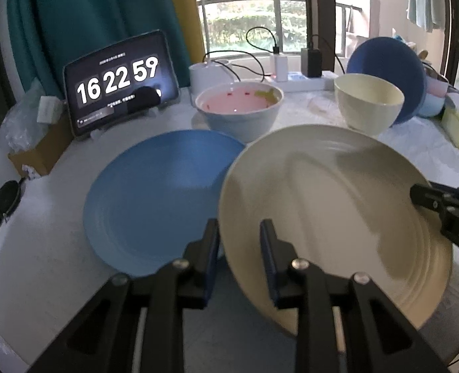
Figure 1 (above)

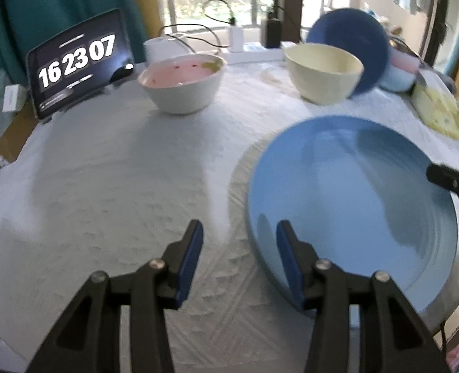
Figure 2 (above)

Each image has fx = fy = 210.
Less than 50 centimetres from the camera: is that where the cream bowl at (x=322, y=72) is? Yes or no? yes
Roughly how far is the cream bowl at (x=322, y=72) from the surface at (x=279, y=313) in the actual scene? It's about 25 centimetres.
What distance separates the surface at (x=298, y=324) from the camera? About 11 centimetres.
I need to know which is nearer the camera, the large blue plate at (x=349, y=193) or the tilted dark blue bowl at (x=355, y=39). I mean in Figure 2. Should be the large blue plate.
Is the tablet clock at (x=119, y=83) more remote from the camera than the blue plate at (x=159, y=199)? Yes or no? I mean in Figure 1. yes
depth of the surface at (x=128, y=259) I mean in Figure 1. The camera is 15 centimetres from the surface at (x=128, y=259).
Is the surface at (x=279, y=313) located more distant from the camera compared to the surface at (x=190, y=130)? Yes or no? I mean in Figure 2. no
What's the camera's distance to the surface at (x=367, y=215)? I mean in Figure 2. Estimated at 14 centimetres.
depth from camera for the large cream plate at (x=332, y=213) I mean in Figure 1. I'd say 16 centimetres.
